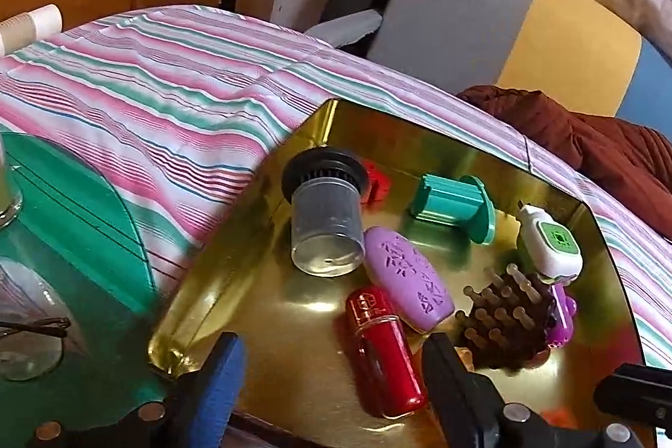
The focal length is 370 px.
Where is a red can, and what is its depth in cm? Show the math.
Pixel: (376, 325)
Opposite edges: (360, 359), (406, 343)
Size in pixels = sqrt((406 - 360)**2 + (359 - 343)**2) = 49 px
True size ~ 2.5 cm
Distance from the camera = focal length * true size / size in pixels = 370 * 2.5 / 49 = 18.9 cm
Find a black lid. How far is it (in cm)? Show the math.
Pixel: (315, 163)
Opposite edges: (282, 176), (364, 168)
Size in pixels = sqrt((364 - 282)**2 + (176 - 168)**2) = 82 px
True size ~ 5.2 cm
Distance from the camera = focal length * true size / size in pixels = 370 * 5.2 / 82 = 23.5 cm
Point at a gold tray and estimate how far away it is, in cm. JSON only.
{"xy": [242, 285], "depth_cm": 21.0}
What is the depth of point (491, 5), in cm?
82.2
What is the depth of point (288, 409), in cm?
16.7
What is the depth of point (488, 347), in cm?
19.5
